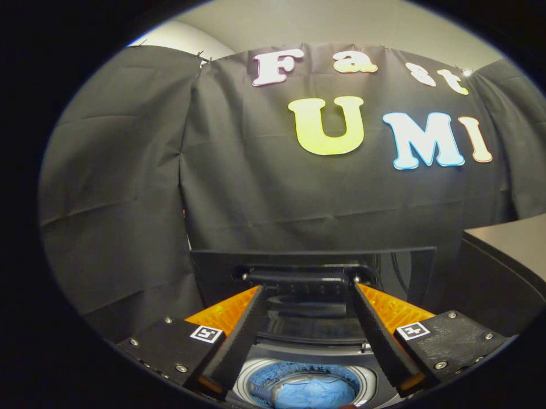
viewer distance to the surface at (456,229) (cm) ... 52.0
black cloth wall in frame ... Y.
